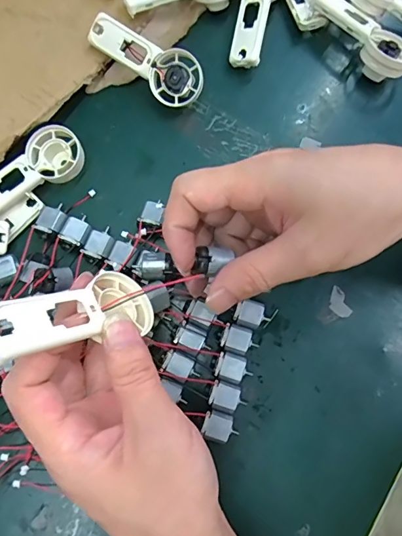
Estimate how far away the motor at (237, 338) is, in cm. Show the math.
Opposite edges: (222, 334), (258, 346)
Physical size ≈ 2.7 cm
Size in the image = √((258 - 222)² + (346 - 334)²) = 38 px
Focal length ≈ 430 px
Depth = focal length · physical size / size in the image = 430 · 2.7 / 38 = 30.6 cm
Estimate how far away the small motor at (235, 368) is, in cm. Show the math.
Opposite edges: (216, 363), (251, 374)
Physical size ≈ 2.5 cm
Size in the image = √((251 - 216)² + (374 - 363)²) = 37 px
Depth = focal length · physical size / size in the image = 430 · 2.5 / 37 = 29.1 cm
